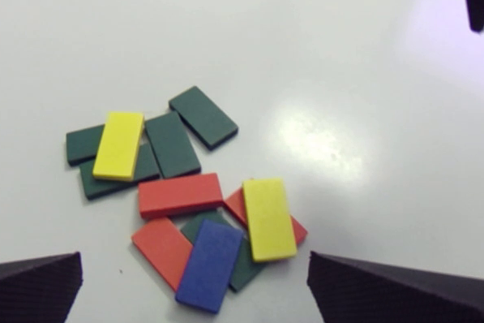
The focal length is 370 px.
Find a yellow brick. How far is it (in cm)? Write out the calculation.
Location: (271, 233)
Endpoints: (247, 222), (289, 215)
Size in pixels = √((289 − 247)² + (222 − 215)²) = 43 px
Actual size ≈ 2.1 cm
Depth = focal length × actual size / size in pixels = 370 × 2.1 / 43 = 18.1 cm
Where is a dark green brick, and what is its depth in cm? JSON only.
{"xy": [98, 188], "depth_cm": 19.5}
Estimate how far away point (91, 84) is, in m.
0.239
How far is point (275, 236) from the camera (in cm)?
17.1
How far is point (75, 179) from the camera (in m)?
0.203
